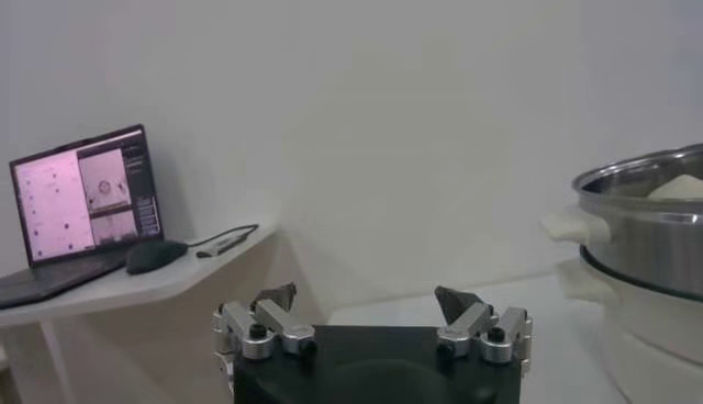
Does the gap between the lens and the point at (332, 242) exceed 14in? yes
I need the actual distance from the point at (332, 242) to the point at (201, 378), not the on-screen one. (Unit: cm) 48.1cm
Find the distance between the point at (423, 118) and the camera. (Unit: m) 0.681m
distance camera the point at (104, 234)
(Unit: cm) 76.0cm
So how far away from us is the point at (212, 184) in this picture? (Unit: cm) 78.1cm
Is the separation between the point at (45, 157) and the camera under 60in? yes
